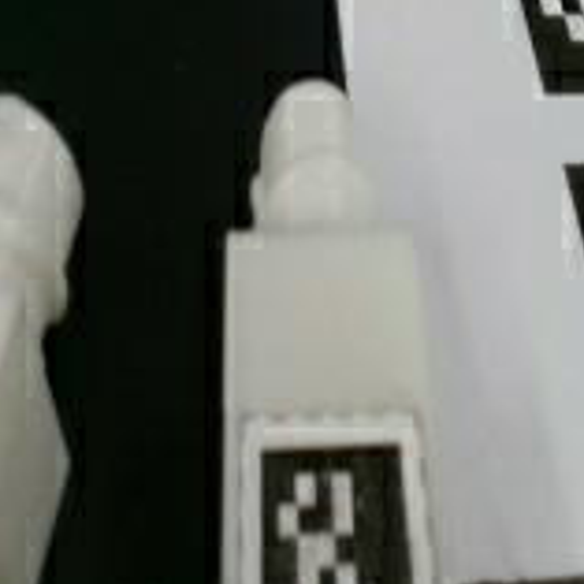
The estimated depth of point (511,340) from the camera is 12.5 cm.
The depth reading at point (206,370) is 11.8 cm.
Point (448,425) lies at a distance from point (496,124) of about 5.3 cm.
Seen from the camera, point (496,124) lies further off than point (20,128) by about 4.4 cm.
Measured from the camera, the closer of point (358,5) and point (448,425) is point (448,425).
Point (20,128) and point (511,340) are 9.9 cm apart.
